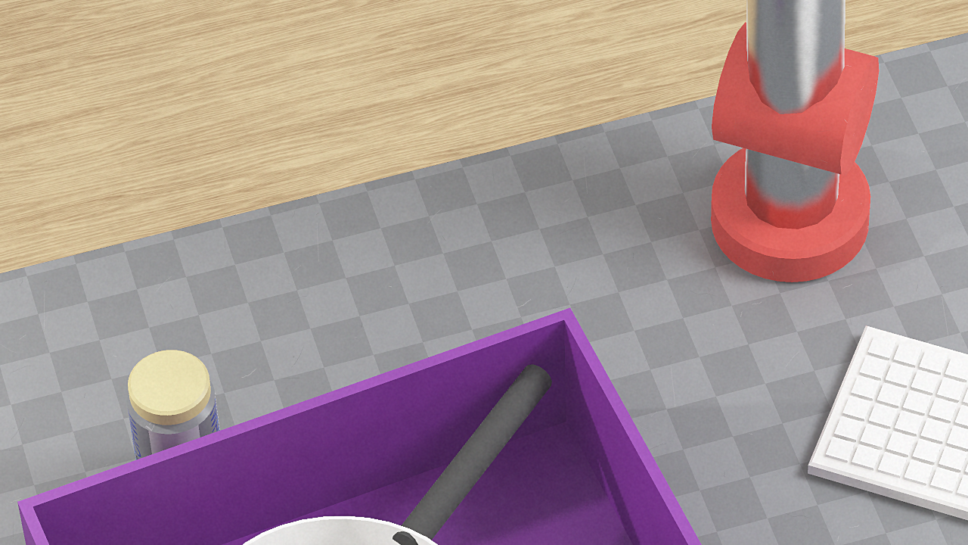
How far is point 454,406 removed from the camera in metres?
2.89

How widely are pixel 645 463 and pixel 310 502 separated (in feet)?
0.85

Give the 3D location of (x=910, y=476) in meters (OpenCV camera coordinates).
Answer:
(0.295, 0.141, 2.903)

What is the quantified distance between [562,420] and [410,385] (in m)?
0.15

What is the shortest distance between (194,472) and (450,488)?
0.17 meters

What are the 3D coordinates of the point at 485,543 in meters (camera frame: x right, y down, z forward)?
(0.001, 0.187, 2.895)

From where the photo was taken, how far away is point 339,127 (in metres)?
4.09

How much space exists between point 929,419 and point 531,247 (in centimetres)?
32.8

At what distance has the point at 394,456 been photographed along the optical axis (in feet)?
9.53

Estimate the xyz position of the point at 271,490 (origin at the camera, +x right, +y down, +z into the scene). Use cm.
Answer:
(-14.6, 15.0, 287.7)

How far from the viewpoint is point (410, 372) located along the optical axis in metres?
2.84

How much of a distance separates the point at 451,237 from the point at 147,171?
1.04 metres

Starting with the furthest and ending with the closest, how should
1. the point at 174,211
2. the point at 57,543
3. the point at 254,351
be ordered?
1. the point at 174,211
2. the point at 254,351
3. the point at 57,543

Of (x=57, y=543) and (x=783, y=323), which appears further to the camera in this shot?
(x=783, y=323)

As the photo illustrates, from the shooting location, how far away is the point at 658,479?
278.1 centimetres

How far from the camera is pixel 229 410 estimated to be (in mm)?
2976

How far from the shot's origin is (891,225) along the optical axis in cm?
306.4

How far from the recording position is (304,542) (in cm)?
279.6

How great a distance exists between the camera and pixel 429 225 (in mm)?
3076

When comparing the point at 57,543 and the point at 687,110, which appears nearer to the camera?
the point at 57,543

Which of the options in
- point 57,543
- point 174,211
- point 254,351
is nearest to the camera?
point 57,543

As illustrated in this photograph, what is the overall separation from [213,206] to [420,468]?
44.89 inches

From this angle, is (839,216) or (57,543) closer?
(57,543)
